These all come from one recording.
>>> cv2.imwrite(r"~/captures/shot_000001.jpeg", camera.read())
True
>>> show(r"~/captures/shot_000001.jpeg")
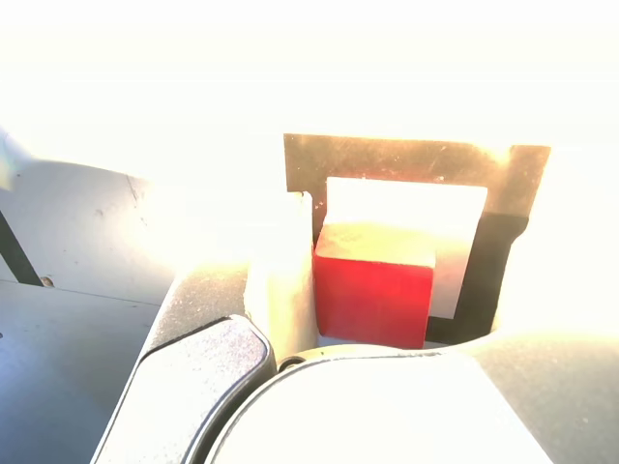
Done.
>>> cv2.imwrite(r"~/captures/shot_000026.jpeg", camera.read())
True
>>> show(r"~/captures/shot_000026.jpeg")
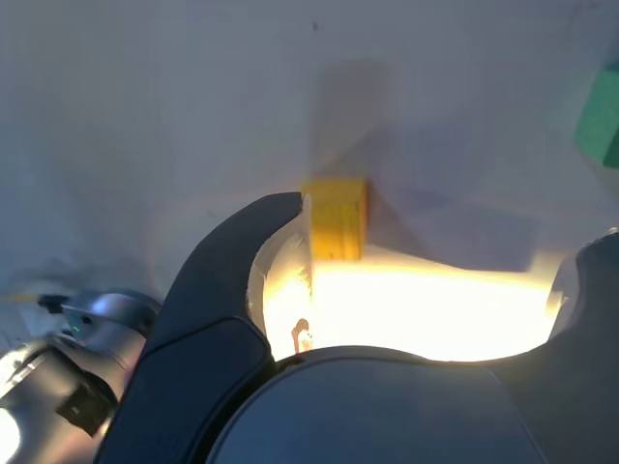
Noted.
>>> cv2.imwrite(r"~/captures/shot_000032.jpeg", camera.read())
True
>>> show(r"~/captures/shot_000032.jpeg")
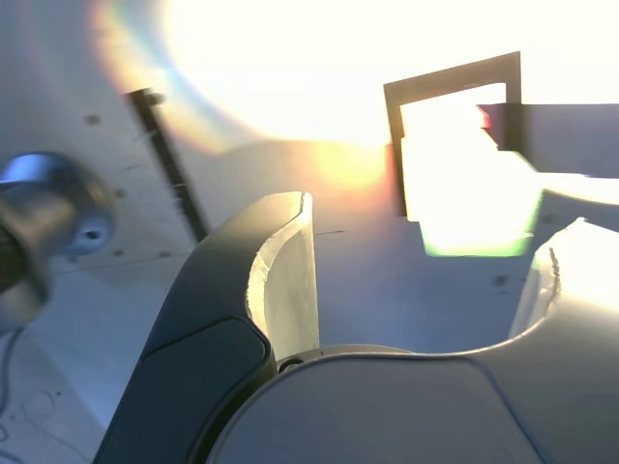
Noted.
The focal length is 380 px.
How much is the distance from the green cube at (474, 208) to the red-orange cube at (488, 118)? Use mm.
70 mm.
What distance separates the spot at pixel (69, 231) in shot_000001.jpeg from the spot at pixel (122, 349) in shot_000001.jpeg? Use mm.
98 mm.
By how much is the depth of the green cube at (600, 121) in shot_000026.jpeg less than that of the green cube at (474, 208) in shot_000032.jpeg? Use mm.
104 mm.
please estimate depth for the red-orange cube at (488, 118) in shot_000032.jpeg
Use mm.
263 mm.
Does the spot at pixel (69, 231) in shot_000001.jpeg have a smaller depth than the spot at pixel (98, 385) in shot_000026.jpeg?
Yes.
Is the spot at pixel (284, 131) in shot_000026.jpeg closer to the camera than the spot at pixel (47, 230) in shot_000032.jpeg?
Yes.
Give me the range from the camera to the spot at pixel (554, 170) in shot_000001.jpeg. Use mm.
133 mm.
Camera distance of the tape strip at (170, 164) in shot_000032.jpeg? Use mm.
323 mm.
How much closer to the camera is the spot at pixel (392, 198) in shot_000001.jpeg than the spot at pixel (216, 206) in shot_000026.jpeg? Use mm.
143 mm.
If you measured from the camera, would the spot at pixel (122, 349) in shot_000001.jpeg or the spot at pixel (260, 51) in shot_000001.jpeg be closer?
The spot at pixel (260, 51) in shot_000001.jpeg.
